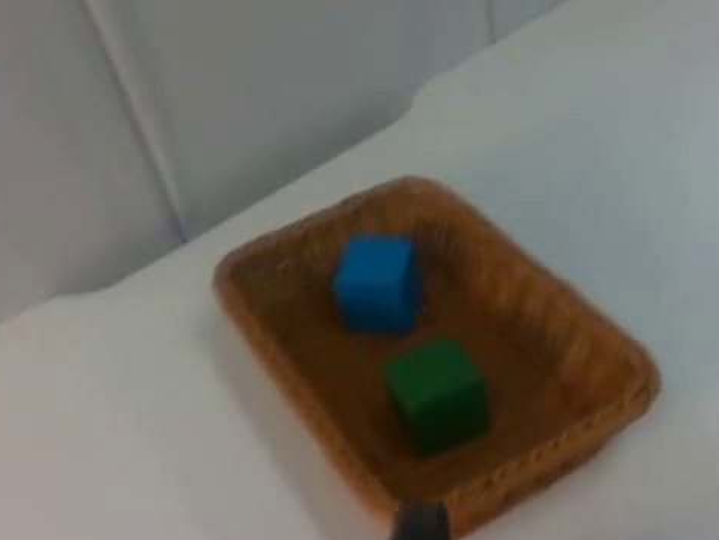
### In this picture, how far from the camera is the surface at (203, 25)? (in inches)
30.5 in.

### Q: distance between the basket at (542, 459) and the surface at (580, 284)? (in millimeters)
Looks like 224 mm.

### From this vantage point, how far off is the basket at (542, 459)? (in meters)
It's about 0.510 m away.

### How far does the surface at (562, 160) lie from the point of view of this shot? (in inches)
32.5 in.

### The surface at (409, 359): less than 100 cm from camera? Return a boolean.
True

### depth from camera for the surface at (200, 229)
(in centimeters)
86.4 cm.

